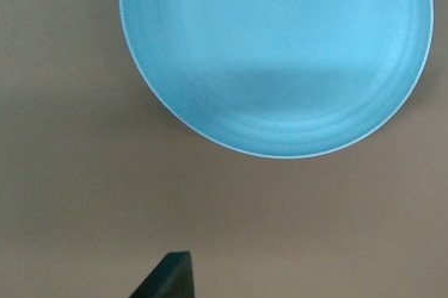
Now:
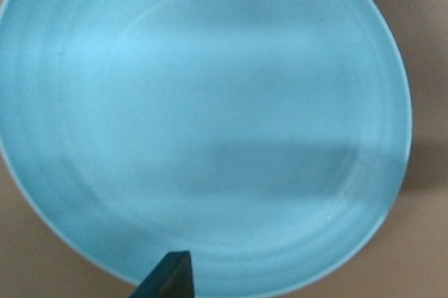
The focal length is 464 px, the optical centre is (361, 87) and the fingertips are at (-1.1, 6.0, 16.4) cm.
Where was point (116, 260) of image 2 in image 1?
[198, 124]
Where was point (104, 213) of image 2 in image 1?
[193, 92]
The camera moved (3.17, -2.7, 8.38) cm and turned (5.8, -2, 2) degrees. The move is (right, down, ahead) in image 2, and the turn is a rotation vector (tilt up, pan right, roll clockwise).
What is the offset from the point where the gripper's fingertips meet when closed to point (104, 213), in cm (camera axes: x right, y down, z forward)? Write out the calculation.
Same point in image 1: (193, 92)
Lens distortion: small
Corrected for the turn = (193, 92) rotated by (-5.8, 2, -2) degrees = (211, 144)
Disparity in x = 211 − 104 = 107 px
Pixels from centre = 211 − 361 = -150 px
Depth = (focal length × move right − pixels from centre × move ahead) / disparity = (464 × 3.17 − (-150) × 8.38) / 107 = (1470.88 − (-1257)) / 107 = 2727.88 / 107 = 25.5 cm
Right of the camera ≈ -14.3 cm
Down from the camera ≈ 7.0 cm
From the fingertips = (right, down, depth) − fingertips = (-14.3, 7.0, 25.5) − (-1.1, 6.0, 16.4) = (-13.2, 1.0, 9.1) cm
Would the fingertips close on that exact spot? no
